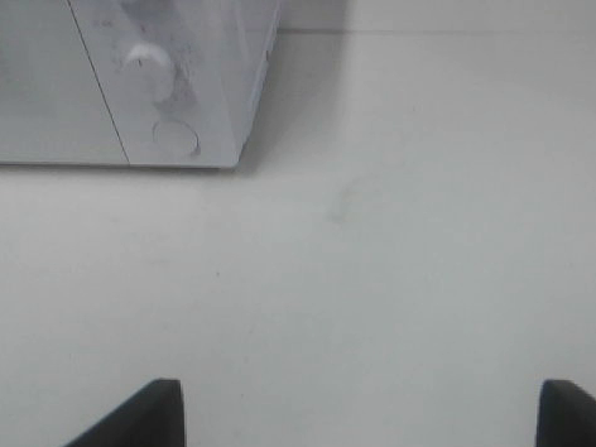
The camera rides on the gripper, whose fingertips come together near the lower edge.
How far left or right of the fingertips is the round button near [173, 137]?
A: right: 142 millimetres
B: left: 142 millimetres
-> B: left: 142 millimetres
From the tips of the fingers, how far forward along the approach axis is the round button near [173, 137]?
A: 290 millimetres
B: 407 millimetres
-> B: 407 millimetres
